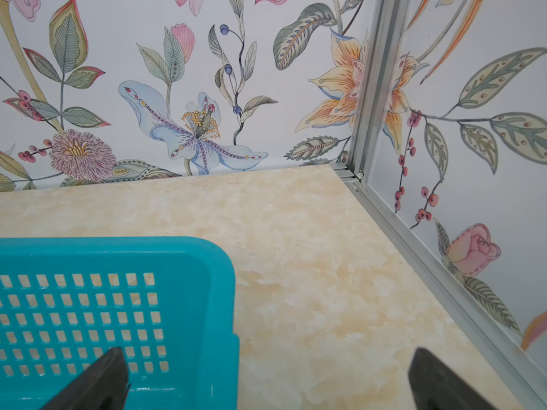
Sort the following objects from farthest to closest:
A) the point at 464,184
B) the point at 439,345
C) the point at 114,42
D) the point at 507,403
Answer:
the point at 114,42, the point at 464,184, the point at 439,345, the point at 507,403

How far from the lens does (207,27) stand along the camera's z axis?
388 mm

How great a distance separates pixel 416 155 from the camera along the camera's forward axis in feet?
1.37

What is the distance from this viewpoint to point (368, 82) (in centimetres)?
46.8

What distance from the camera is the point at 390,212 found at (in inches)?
18.60

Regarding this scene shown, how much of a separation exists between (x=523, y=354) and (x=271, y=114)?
16.66 inches

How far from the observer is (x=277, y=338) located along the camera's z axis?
0.23 metres

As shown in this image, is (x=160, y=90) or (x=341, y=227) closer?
(x=341, y=227)

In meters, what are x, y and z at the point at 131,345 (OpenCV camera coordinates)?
(-0.091, 0.084, 0.176)

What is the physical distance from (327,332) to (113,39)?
1.377 feet

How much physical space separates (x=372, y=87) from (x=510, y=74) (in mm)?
210

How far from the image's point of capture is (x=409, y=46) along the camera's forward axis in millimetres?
412

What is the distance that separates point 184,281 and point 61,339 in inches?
3.57

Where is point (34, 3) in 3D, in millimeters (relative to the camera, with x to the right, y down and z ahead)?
(-285, -223, 334)

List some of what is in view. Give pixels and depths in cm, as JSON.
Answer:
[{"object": "teal basket", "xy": [56, 251], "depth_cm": 14.8}]

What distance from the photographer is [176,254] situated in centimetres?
15.1

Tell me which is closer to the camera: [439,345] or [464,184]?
[439,345]

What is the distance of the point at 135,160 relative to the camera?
0.45 metres
